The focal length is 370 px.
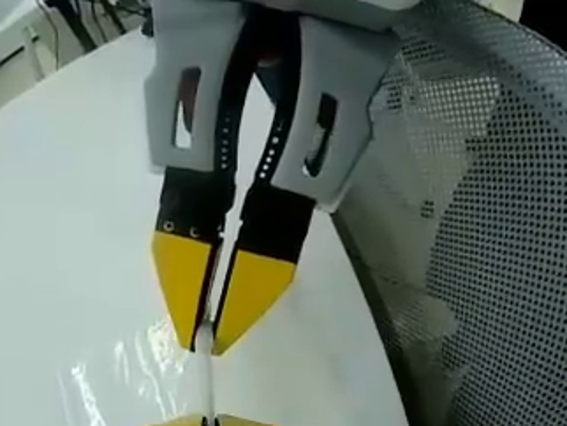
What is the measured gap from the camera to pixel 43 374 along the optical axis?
25.3 cm

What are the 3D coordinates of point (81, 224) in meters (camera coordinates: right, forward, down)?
(-0.208, 0.349, 0.009)

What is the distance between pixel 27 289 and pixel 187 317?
28.6 cm

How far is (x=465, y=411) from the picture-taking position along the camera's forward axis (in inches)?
7.84

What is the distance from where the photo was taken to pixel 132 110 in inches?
17.84

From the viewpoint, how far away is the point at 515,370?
7.05 inches

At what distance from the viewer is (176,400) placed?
0.747 feet

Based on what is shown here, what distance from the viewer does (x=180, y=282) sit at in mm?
137

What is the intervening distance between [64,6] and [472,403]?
100.4 centimetres

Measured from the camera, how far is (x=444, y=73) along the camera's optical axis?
0.211m

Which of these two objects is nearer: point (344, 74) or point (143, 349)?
point (344, 74)

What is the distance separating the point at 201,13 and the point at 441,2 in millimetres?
157

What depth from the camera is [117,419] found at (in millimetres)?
223

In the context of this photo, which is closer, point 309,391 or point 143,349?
point 309,391

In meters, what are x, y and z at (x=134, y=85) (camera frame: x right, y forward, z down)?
(-0.209, 0.496, -0.192)

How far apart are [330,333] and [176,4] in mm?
209

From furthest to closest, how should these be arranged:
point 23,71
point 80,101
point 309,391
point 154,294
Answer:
point 23,71 → point 80,101 → point 154,294 → point 309,391

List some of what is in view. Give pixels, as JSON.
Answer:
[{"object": "clear plastic zip bag", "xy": [208, 379]}]
